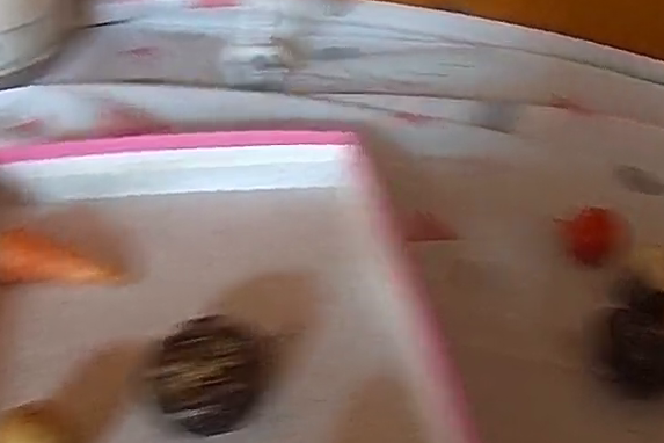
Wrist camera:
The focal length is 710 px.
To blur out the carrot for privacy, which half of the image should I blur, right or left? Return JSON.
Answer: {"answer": "left"}
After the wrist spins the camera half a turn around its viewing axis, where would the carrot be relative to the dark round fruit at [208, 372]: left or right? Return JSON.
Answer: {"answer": "right"}
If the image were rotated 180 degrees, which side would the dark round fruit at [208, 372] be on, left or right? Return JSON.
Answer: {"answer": "right"}
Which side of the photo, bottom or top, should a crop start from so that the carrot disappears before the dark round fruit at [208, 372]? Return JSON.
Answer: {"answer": "top"}
